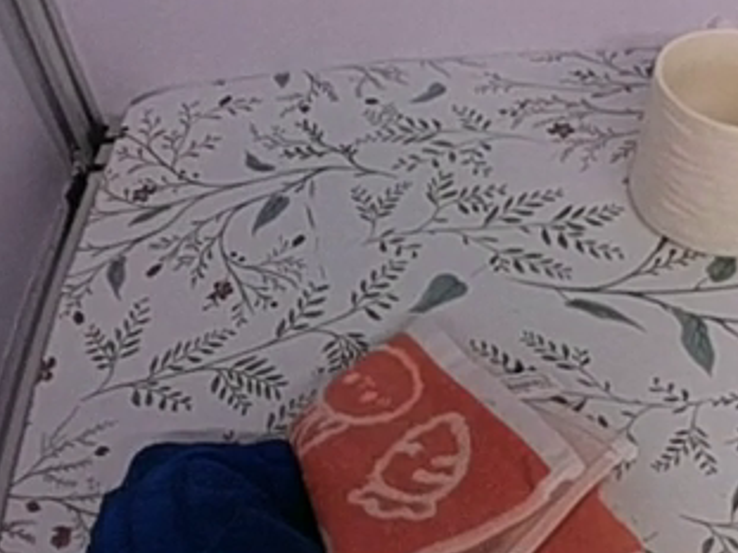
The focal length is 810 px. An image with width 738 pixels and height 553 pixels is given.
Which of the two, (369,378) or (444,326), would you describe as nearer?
(369,378)

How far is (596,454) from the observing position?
30.4cm

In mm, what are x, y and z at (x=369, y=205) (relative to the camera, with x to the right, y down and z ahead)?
(0, -40, 458)

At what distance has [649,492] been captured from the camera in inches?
12.64

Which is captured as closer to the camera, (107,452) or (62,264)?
(107,452)

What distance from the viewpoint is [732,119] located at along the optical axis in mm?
406

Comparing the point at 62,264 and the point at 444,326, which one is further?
the point at 62,264

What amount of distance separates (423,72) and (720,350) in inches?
10.96

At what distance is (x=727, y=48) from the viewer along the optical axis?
15.32 inches

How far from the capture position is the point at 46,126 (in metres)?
0.552

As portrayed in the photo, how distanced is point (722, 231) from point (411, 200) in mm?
172

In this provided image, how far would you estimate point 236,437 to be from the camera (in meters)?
0.372

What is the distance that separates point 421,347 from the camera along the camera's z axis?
0.368 m

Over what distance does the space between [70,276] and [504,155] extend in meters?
0.267

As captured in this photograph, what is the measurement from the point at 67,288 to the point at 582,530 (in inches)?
12.64

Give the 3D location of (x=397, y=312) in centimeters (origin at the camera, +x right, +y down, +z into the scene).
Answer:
(1.4, 1.8, 40.5)

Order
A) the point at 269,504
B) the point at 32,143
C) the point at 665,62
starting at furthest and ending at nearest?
the point at 32,143 → the point at 665,62 → the point at 269,504

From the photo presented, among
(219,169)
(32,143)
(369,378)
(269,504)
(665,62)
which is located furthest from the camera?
(32,143)

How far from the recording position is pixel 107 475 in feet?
1.211

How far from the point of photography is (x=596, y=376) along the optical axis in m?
0.363

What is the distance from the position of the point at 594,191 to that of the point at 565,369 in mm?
122

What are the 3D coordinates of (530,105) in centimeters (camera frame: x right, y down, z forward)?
(10.0, -10.9, 49.7)

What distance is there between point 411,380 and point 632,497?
108mm
